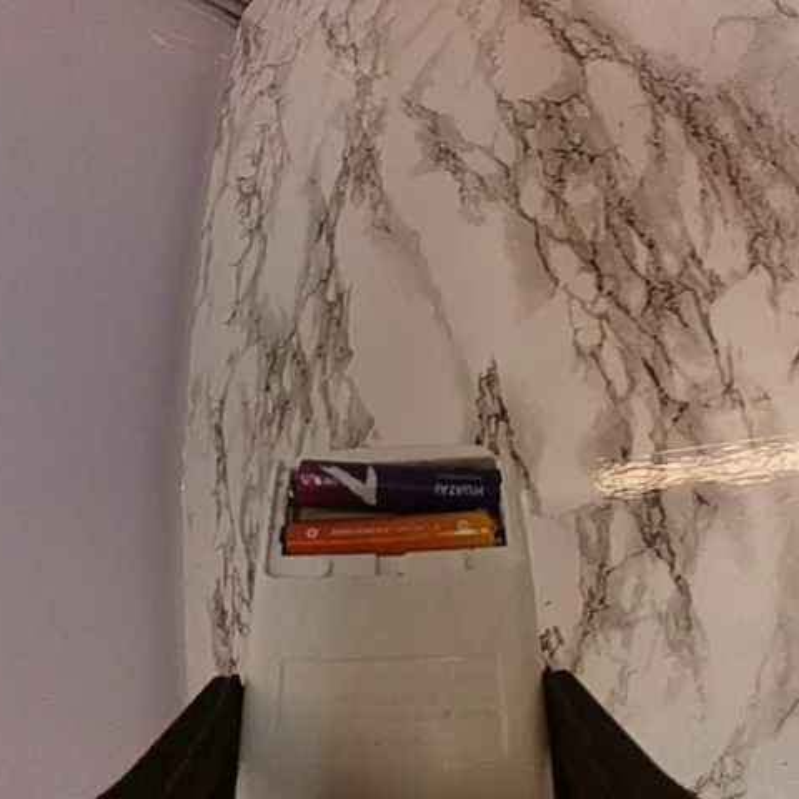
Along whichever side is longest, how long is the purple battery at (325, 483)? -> approximately 0.044 m
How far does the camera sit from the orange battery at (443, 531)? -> approximately 0.110 m
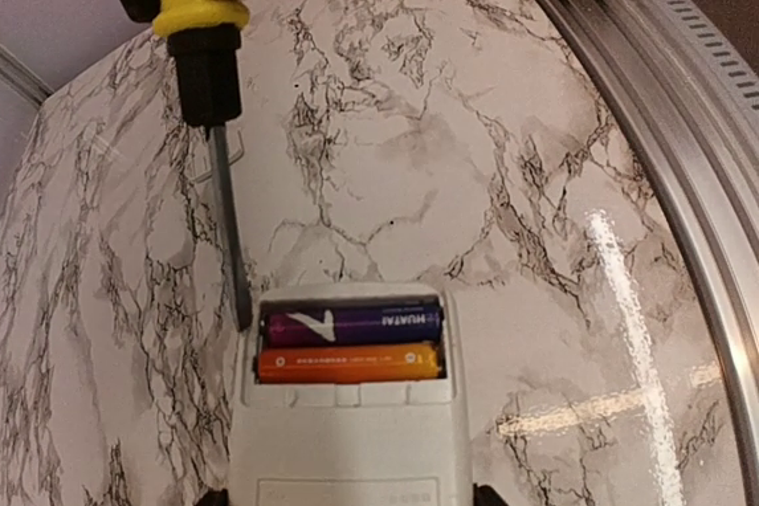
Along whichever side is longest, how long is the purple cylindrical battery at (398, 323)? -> approximately 0.043 m
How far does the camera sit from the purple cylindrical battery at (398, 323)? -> approximately 0.106 m
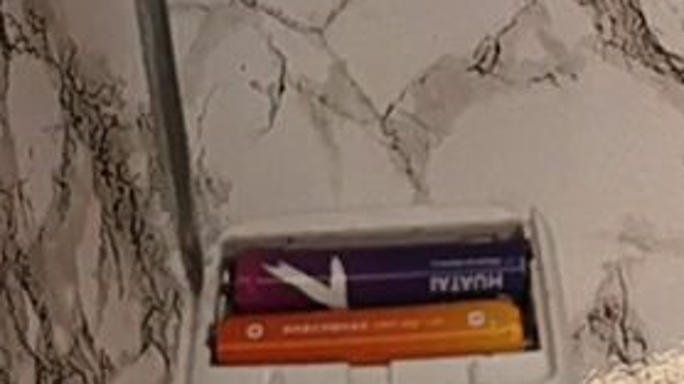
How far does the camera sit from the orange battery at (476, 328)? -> approximately 0.110 m
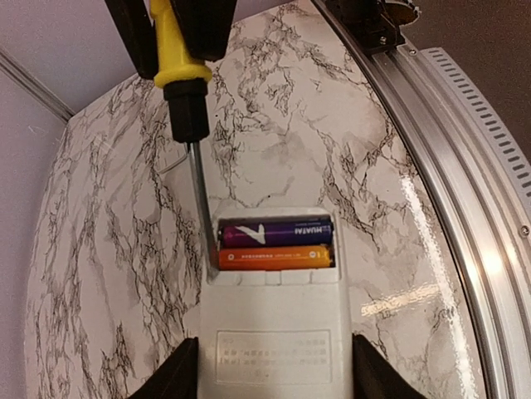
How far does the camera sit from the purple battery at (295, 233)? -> approximately 0.107 m
